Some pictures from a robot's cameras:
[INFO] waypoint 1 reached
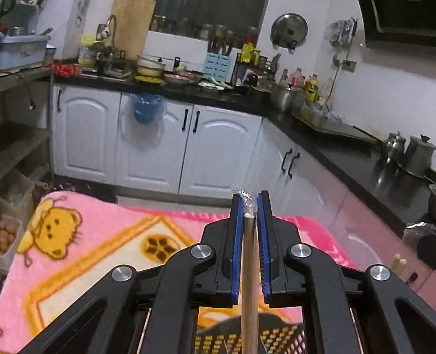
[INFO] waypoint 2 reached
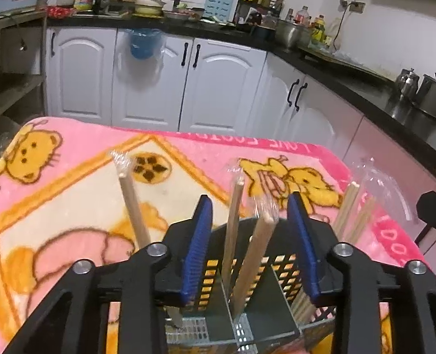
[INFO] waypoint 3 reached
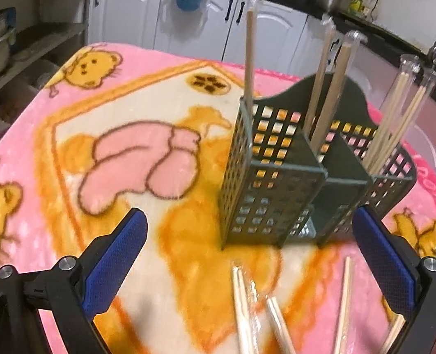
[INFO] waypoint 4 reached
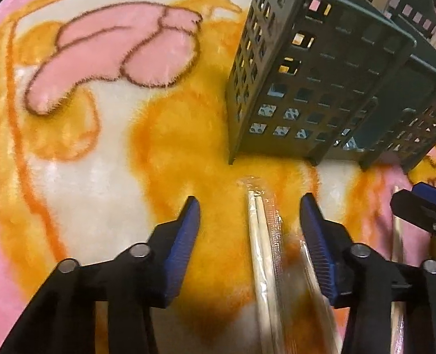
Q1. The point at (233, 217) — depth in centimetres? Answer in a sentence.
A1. The distance from the camera to the point at (233, 217) is 13.8 centimeters.

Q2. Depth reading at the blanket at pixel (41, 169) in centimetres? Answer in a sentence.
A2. The blanket at pixel (41, 169) lies at roughly 12.3 centimeters from the camera.

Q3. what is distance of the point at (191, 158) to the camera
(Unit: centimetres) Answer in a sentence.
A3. In camera coordinates, the point at (191, 158) has a depth of 14.9 centimeters.

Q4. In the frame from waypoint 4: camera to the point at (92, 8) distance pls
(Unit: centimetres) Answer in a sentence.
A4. The point at (92, 8) appears at a camera distance of 20.2 centimeters.

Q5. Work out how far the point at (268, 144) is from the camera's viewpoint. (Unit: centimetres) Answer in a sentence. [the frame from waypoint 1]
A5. As far as I can tell, the point at (268, 144) is 135.7 centimeters from the camera.

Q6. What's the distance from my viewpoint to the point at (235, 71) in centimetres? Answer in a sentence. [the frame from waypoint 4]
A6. Along the camera's viewing axis, the point at (235, 71) is 15.6 centimeters out.

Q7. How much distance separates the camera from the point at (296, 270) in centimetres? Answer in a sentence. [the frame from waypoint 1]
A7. The camera's distance to the point at (296, 270) comes out to 7.6 centimeters.

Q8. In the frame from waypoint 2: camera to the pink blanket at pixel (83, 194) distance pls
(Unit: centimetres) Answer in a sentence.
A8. As far as I can tell, the pink blanket at pixel (83, 194) is 37.0 centimeters from the camera.

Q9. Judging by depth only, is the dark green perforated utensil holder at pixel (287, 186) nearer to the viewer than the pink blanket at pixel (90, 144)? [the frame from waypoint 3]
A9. Yep.

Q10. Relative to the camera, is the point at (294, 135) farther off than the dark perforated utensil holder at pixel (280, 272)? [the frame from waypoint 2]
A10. Yep.

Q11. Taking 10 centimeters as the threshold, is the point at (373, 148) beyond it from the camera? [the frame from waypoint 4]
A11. Yep.

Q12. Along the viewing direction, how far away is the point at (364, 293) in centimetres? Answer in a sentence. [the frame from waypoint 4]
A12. The distance from the camera to the point at (364, 293) is 5.7 centimeters.

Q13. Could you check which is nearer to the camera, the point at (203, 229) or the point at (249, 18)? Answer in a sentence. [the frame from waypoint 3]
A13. When the point at (203, 229) and the point at (249, 18) are compared by distance to the camera, the closer is the point at (249, 18).

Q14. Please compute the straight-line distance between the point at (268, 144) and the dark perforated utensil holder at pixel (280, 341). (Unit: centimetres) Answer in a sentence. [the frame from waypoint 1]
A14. Measured in 3D, the distance from the point at (268, 144) to the dark perforated utensil holder at pixel (280, 341) is 115.0 centimeters.

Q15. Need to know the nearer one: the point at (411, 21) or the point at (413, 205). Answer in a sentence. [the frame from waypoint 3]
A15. From the camera's viewpoint, the closer of the point at (411, 21) and the point at (413, 205) is the point at (413, 205).

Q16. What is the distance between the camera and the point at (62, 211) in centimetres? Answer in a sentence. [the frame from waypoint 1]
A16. The camera sees the point at (62, 211) at a depth of 53.4 centimeters.

